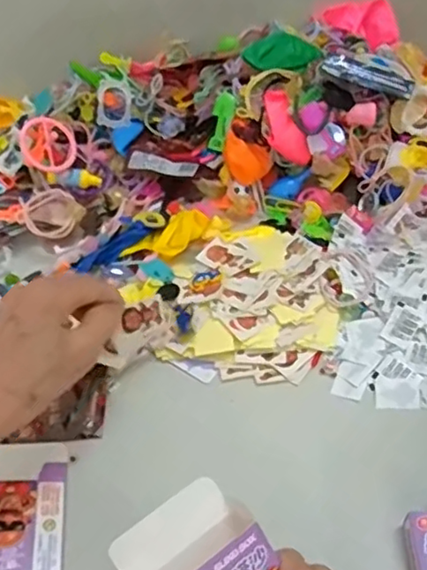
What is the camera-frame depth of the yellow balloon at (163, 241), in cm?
53.3
